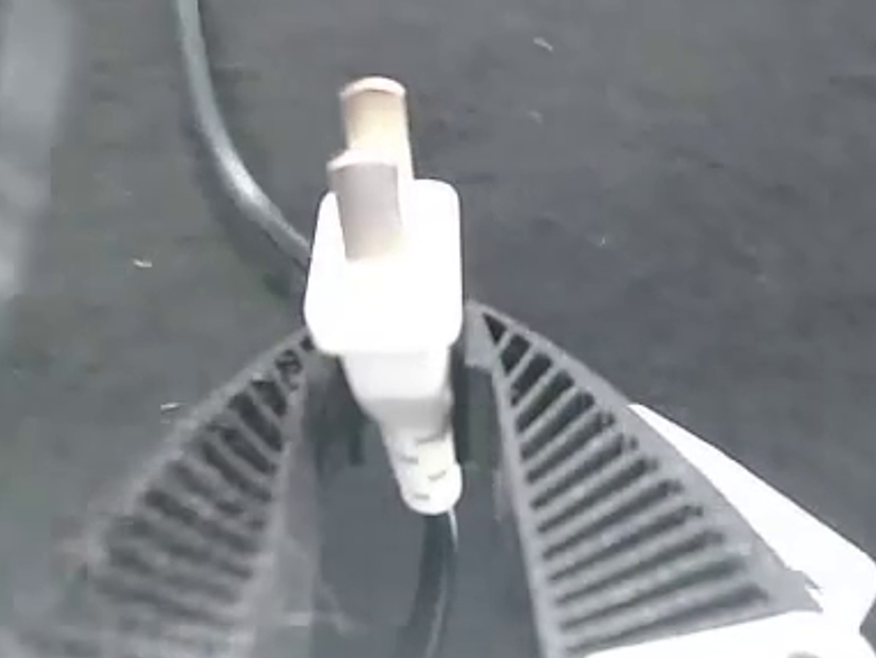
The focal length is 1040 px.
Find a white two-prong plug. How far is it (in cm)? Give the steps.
Location: (382, 272)
Opposite edges: (307, 294), (463, 296)
Apparent size = sqrt((463 - 307)^2 + (296 - 294)^2) = 156 px
True size: about 1.7 cm
Depth = focal length * true size / apparent size = 1040 * 1.7 / 156 = 11.3 cm
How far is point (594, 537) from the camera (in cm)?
9.1
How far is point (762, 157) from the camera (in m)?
0.217
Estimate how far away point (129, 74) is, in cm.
21.4
